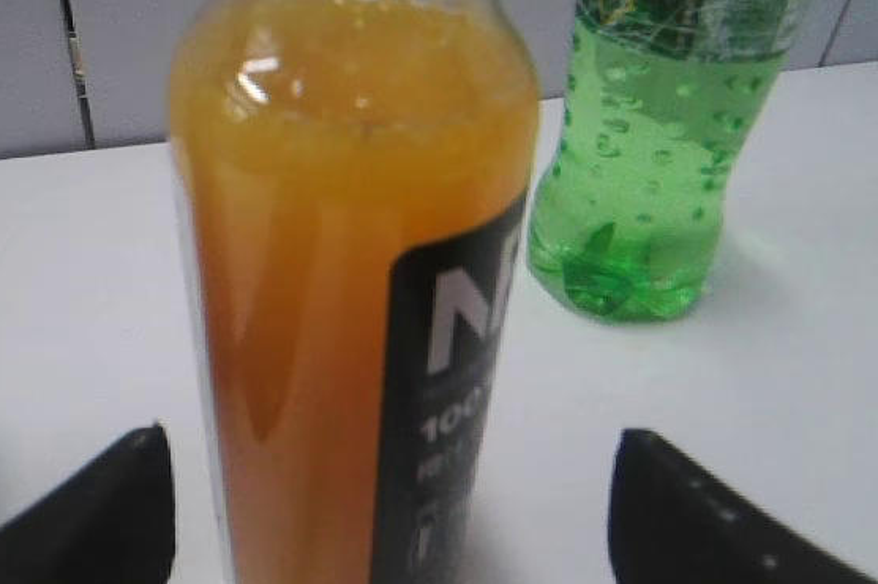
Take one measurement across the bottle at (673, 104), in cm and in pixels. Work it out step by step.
Real size ≈ 5.3 cm
Edge pixels: (571, 69), (747, 131)
Size in the image = √((747 − 571)² + (131 − 69)²) = 187 px
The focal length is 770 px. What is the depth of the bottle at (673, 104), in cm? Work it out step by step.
Distance = focal length × real size ÷ size in the image = 770 × 5.3 ÷ 187 = 21.8 cm
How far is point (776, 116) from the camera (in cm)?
39.5
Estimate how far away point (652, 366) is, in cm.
25.0
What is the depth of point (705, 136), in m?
0.222
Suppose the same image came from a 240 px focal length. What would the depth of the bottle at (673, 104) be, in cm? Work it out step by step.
Distance = focal length × real size ÷ size in the image = 240 × 5.3 ÷ 187 = 6.8 cm
